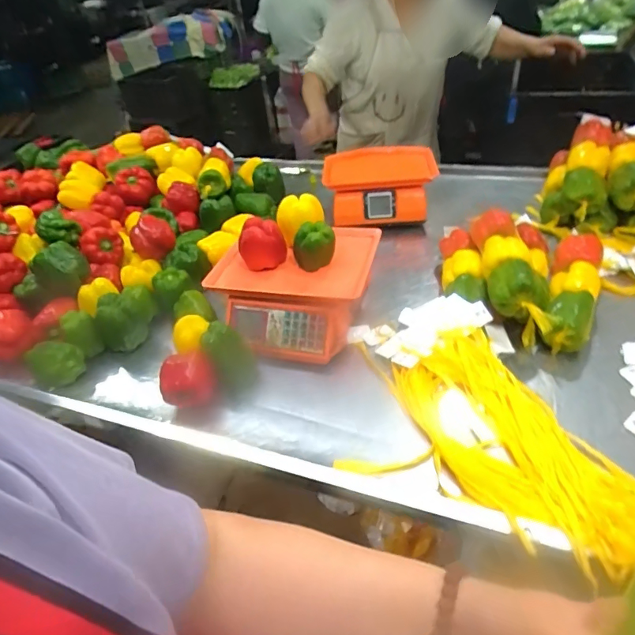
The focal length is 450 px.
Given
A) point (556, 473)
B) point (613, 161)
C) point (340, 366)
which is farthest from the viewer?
point (613, 161)

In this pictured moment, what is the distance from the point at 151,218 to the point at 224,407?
478 millimetres

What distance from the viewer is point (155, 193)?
1185 mm

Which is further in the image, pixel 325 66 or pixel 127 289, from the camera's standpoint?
pixel 325 66

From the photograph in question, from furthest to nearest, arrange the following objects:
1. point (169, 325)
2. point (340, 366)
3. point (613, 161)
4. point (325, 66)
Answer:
point (325, 66) > point (613, 161) > point (169, 325) > point (340, 366)

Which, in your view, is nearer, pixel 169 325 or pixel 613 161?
pixel 169 325

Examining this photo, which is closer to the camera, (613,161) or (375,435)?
(375,435)

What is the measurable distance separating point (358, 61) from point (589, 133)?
2.503ft

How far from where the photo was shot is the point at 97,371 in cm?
83.6

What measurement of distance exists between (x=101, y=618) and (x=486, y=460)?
1.732 feet

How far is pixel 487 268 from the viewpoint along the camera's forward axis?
80.2cm

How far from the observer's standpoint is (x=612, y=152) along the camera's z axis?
1017 mm

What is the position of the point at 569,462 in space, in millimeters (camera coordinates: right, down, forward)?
(329, 189, 583)

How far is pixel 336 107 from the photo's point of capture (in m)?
1.68

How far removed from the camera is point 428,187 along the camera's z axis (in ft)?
4.37

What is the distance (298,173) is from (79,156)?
658 millimetres

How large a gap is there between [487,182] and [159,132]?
0.97m

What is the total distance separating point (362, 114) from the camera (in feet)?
5.10

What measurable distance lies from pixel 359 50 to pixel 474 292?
986 mm

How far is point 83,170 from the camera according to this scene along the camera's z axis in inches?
47.08

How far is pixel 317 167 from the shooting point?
1.41 m

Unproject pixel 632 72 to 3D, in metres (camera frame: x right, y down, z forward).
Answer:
(1.090, -0.849, 1.546)

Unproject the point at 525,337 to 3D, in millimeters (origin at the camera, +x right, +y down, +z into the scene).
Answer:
(350, 34, 751)
